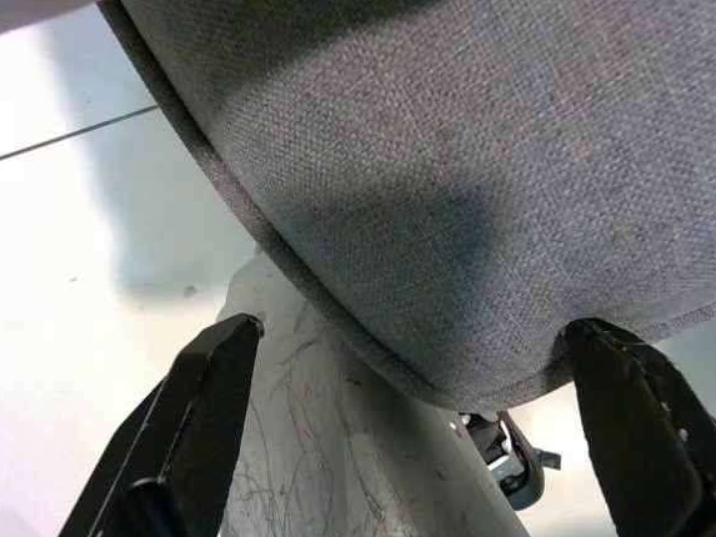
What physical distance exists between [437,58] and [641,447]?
68mm

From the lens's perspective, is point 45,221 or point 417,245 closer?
point 417,245

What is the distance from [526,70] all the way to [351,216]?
3.6 cm

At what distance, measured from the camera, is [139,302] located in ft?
1.67

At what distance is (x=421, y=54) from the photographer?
0.07 metres

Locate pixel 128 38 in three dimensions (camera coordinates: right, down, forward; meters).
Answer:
(-0.043, -0.043, 0.097)

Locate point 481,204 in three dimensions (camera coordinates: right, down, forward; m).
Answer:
(0.020, -0.011, 0.083)

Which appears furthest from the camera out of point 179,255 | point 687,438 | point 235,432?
point 179,255

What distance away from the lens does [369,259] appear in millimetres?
94

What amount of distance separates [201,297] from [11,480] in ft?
0.92

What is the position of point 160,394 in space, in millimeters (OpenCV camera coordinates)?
(-31, 20, 80)

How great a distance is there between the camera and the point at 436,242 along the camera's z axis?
0.09m

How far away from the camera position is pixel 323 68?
77 mm

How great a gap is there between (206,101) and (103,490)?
0.06 meters

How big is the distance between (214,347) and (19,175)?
549 millimetres

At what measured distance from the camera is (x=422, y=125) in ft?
0.26

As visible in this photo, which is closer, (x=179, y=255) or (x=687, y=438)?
(x=687, y=438)

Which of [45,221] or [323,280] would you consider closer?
[323,280]

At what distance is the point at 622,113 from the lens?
0.243 feet

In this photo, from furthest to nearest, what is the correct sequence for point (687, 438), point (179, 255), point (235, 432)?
point (179, 255) → point (235, 432) → point (687, 438)

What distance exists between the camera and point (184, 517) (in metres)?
0.07

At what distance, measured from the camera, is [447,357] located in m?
0.10
